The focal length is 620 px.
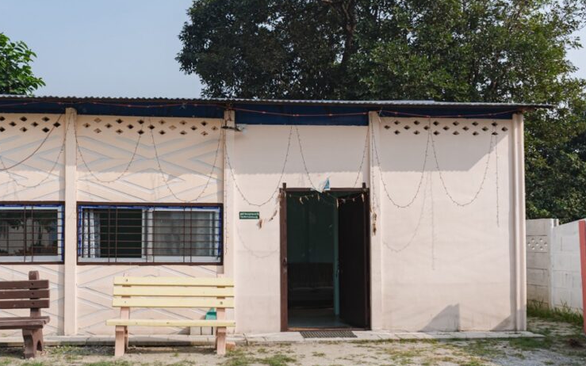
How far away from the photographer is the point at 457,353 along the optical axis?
7462mm

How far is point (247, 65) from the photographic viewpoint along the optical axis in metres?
19.6

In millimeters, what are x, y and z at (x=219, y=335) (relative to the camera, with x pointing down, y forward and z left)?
(1809, 7271, 874)

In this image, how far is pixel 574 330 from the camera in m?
9.32

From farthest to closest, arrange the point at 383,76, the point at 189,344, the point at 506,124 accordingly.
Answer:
1. the point at 383,76
2. the point at 506,124
3. the point at 189,344

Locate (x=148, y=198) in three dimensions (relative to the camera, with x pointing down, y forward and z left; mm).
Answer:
(211, 8442, 1981)

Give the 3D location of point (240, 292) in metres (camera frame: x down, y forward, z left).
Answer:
(1.52, 8.52, 0.72)

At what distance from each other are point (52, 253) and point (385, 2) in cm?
1264

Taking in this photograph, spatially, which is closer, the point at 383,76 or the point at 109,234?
the point at 109,234

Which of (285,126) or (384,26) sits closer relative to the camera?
(285,126)

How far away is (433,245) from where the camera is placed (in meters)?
9.09

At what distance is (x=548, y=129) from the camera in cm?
1603

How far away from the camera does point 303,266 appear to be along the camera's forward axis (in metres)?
13.5

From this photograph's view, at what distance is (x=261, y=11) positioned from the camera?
63.7 feet

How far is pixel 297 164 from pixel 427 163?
6.28 ft

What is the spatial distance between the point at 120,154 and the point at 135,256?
141 cm

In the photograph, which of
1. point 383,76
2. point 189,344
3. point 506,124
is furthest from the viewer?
point 383,76

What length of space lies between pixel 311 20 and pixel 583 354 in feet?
44.7

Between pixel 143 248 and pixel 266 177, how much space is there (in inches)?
77.9

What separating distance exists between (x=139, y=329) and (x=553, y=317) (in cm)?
679

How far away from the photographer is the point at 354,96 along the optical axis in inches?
667

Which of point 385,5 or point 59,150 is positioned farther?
point 385,5

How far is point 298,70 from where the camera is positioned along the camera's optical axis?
64.3 feet
